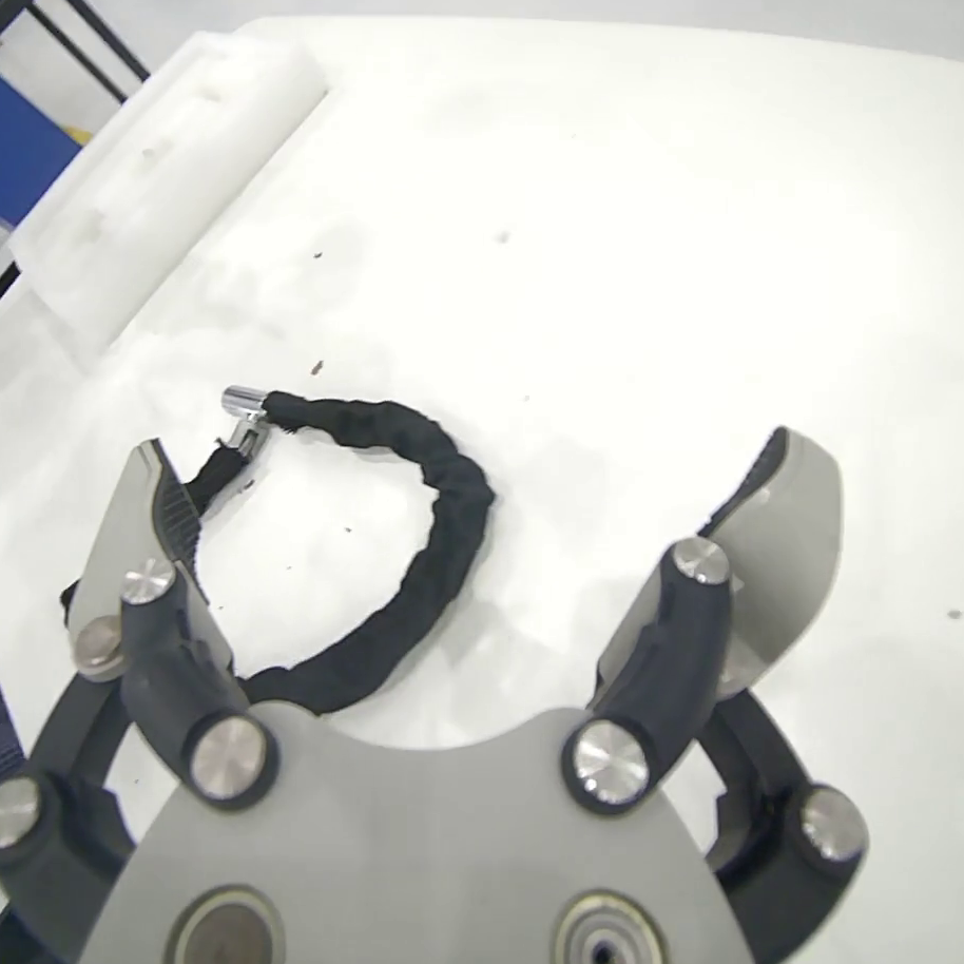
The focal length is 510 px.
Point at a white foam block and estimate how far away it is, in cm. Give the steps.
Location: (173, 174)
Edge pixels: (47, 306), (275, 41)
Size in pixels = sqrt((275 - 47)**2 + (306 - 41)**2) = 350 px
Actual size ~ 29.4 cm
Distance = focal length * actual size / size in pixels = 510 * 29.4 / 350 = 42.8 cm
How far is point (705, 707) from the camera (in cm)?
6.3
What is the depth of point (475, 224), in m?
0.311
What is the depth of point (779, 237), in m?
0.229
